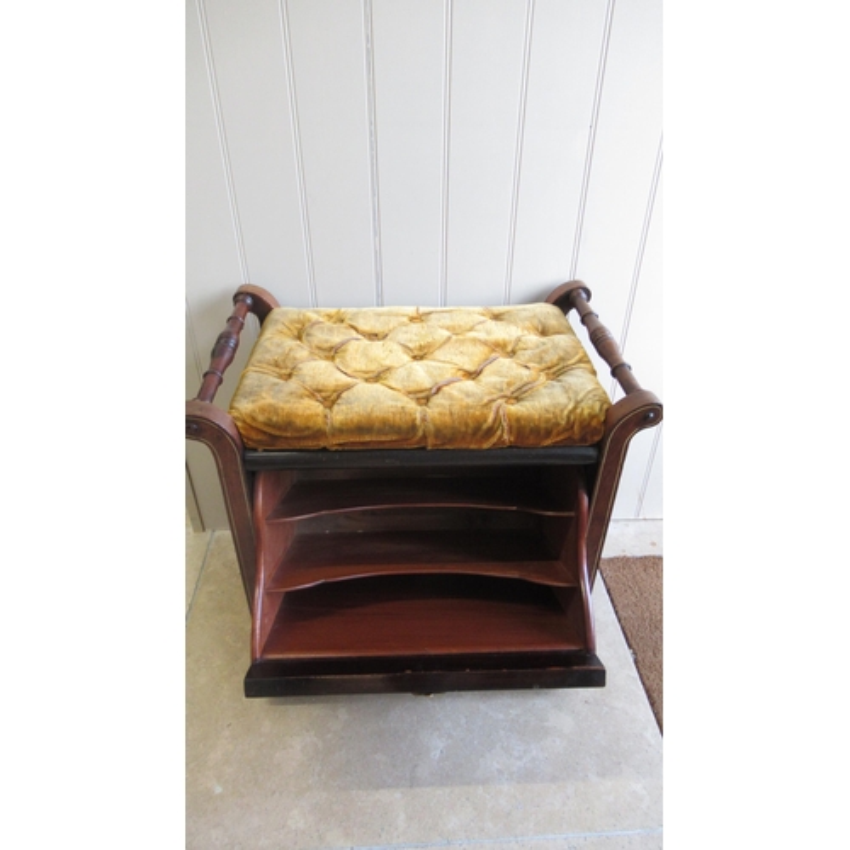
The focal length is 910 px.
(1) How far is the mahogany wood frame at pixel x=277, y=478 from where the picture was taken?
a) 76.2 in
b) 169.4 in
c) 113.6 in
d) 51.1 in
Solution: d) 51.1 in
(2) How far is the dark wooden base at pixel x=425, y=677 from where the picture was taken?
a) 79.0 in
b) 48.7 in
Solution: b) 48.7 in
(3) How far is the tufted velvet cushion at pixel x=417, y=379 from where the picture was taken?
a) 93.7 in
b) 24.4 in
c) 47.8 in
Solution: c) 47.8 in
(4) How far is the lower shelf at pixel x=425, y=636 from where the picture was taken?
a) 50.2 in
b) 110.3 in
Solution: a) 50.2 in
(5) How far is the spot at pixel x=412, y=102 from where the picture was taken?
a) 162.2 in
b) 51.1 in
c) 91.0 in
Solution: b) 51.1 in
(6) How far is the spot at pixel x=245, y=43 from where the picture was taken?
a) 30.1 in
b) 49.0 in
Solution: b) 49.0 in
